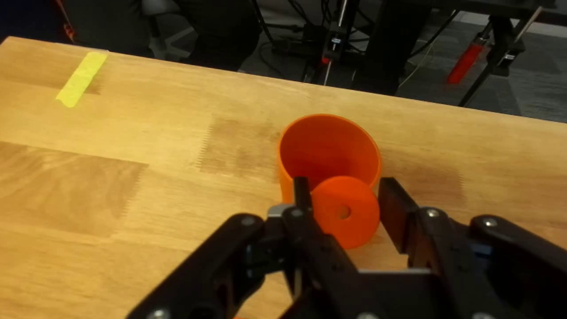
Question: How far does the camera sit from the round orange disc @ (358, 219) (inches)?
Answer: approx. 6.4 inches

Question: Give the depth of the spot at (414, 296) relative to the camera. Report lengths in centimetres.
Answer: approx. 8.7 centimetres

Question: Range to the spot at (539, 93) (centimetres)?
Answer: approx. 158.1 centimetres

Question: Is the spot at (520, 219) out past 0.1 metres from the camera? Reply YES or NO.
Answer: YES

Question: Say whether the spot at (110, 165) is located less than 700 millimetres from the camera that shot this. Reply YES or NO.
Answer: YES

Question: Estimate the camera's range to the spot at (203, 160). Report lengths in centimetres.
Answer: approx. 32.4 centimetres

